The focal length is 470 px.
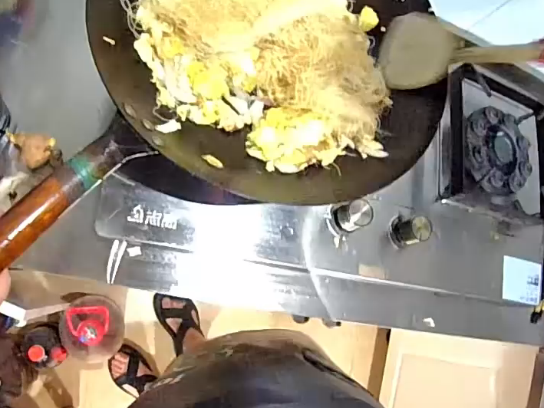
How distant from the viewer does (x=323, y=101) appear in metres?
0.498

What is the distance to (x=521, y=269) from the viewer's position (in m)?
0.685

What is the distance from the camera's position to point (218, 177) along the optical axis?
419 millimetres

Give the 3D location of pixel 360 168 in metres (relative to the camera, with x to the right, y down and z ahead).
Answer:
(0.092, -0.037, 0.486)

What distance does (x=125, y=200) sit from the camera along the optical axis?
1.708 feet

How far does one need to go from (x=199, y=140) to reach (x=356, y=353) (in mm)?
1070

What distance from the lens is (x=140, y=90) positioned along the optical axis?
0.431 meters

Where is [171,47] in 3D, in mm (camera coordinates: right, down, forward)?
(-101, -164, 464)

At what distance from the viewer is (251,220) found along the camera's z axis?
1.464 m

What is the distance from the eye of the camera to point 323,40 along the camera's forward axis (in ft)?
1.621

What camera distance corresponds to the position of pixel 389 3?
1.770ft

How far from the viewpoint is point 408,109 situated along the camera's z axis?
525 mm

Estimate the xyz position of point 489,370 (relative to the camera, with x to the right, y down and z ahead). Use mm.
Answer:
(475, 339, 888)
